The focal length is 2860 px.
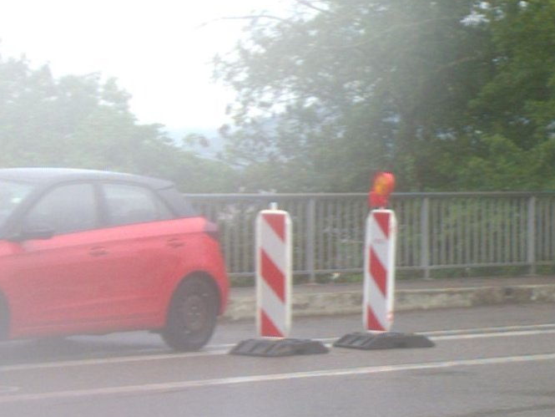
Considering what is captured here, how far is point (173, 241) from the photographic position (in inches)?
910

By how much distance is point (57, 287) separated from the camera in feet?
72.1

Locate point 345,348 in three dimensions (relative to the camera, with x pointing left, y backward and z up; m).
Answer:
(-0.57, -23.89, -1.15)

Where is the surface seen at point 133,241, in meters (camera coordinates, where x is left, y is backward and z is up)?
(1.14, -22.75, -0.26)

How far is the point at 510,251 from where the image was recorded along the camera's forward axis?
3609 centimetres

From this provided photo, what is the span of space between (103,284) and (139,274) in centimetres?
46

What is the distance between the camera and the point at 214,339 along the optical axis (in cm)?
2331

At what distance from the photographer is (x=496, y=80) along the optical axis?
40322 millimetres

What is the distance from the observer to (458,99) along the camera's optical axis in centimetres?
4136

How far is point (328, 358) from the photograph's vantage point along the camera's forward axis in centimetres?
2293

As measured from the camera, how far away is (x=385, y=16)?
40812mm

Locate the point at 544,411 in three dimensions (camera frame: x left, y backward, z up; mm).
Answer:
(-1735, -18565, -1309)

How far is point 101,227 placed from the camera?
23.2 metres
